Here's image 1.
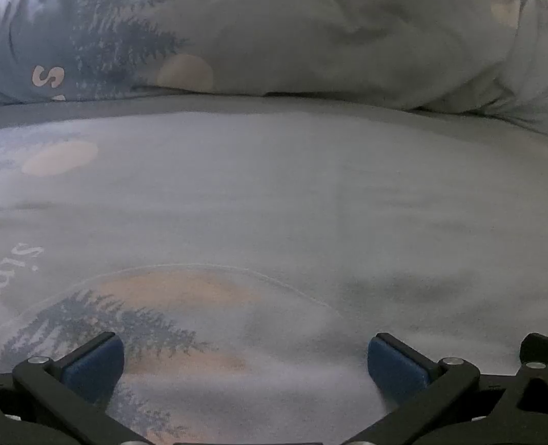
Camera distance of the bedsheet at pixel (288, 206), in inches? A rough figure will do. approx. 10 in
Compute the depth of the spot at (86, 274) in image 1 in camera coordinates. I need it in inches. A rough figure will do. approx. 7 in
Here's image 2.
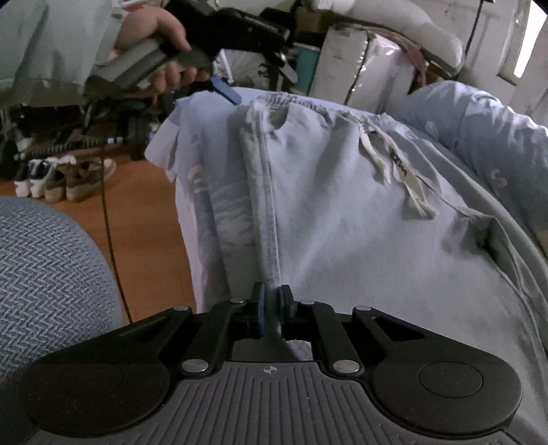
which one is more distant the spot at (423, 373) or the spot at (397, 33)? the spot at (397, 33)
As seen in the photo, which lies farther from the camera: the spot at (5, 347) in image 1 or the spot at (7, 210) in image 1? the spot at (7, 210) in image 1
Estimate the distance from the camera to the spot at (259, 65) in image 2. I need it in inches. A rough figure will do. approx. 42 in
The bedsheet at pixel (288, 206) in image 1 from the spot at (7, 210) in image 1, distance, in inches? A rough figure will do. approx. 8 in
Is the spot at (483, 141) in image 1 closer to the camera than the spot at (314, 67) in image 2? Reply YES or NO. YES
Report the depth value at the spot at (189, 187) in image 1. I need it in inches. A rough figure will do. approx. 11 in
